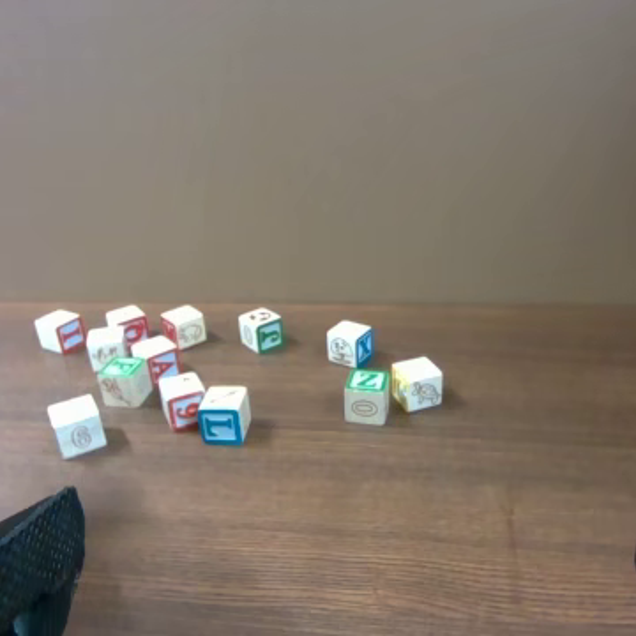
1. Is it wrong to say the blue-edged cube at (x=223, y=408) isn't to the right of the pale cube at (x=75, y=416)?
Yes.
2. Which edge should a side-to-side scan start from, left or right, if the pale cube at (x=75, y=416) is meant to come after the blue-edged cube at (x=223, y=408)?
Right.
